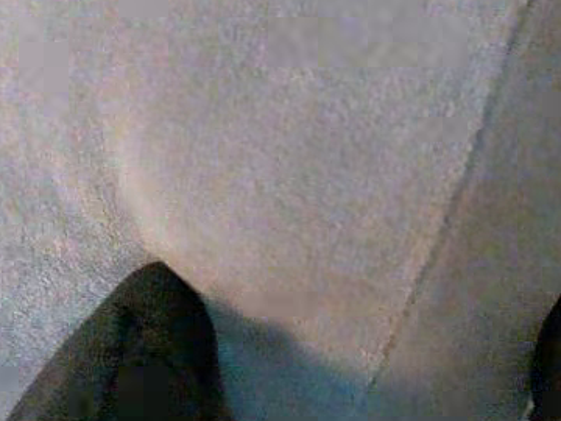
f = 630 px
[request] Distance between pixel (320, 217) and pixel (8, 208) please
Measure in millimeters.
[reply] about 49 millimeters
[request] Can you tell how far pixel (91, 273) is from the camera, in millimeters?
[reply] about 91 millimeters
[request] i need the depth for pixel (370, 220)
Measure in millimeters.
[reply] about 71 millimeters
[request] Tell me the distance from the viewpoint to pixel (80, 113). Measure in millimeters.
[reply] about 85 millimeters
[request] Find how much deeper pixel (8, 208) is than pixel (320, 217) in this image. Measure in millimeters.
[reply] about 22 millimeters
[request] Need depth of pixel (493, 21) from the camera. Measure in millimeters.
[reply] about 64 millimeters
